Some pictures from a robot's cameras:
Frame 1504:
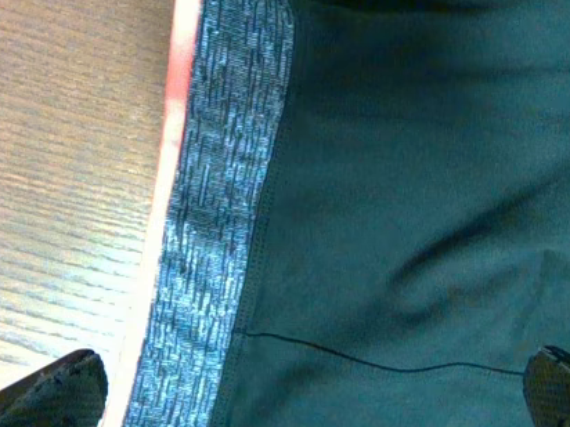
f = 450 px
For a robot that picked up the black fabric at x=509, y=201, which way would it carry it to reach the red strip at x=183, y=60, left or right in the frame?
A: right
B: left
B
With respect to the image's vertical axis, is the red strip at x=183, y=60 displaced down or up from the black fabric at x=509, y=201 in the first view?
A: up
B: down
A
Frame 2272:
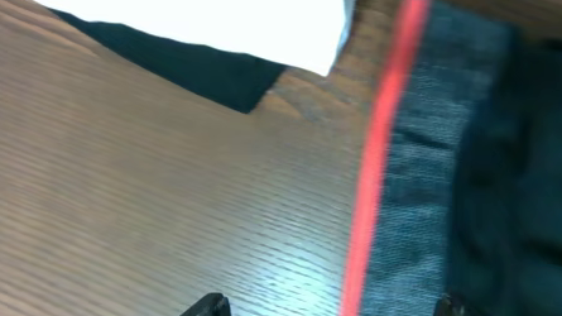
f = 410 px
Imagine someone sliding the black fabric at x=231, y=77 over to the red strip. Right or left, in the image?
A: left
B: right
B
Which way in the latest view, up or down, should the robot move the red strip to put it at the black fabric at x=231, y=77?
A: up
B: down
B
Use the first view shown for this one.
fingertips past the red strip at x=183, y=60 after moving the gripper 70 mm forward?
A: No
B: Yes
A
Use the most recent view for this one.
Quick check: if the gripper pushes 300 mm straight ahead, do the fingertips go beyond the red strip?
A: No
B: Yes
B
